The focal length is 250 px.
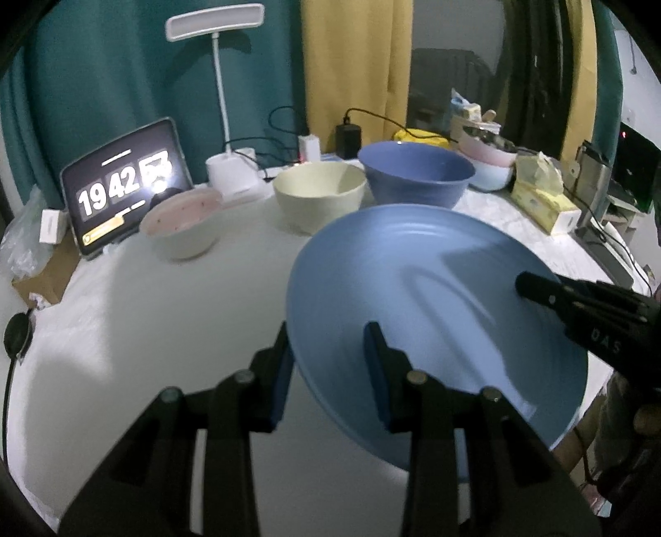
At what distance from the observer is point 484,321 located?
0.449 ft

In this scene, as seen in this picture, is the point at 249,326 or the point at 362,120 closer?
the point at 249,326

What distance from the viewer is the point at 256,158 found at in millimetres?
463

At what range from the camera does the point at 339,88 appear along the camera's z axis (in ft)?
1.292

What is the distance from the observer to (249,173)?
1.361ft

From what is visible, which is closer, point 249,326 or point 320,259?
point 320,259

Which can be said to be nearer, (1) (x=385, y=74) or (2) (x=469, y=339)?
(2) (x=469, y=339)

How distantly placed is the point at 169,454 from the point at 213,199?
13.16 inches

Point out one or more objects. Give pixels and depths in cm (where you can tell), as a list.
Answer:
- light blue plate (434, 298): 15.2 cm
- tablet clock (124, 182): 31.2 cm
- desk lamp (223, 124): 36.7 cm
- pink-rimmed bowl (182, 225)

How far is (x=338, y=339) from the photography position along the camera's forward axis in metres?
0.121

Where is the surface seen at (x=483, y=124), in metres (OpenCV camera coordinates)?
(0.348, -0.318, 0.421)

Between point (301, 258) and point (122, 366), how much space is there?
22.2 centimetres

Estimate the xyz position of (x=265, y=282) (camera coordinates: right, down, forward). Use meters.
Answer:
(-0.067, 0.017, 0.264)

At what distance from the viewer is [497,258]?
0.550 feet

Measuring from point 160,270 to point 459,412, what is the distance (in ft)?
1.121

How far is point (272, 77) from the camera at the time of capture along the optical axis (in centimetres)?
37.7

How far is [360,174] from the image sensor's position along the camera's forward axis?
1.042 feet

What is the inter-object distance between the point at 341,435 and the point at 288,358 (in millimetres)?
99
